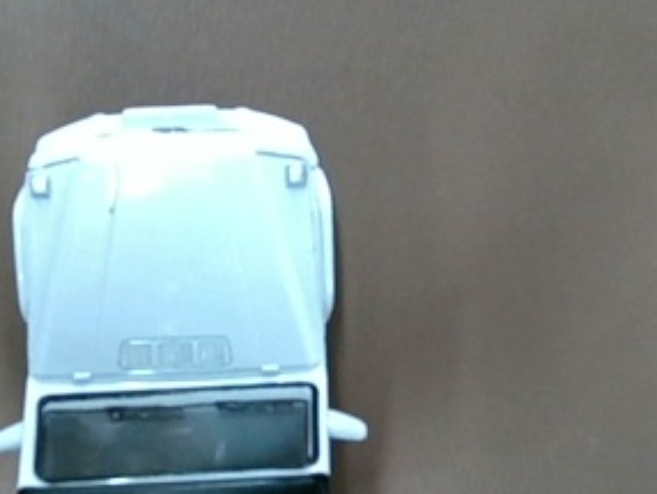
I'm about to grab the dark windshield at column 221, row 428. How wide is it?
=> About 1.1 cm, judging by the image.
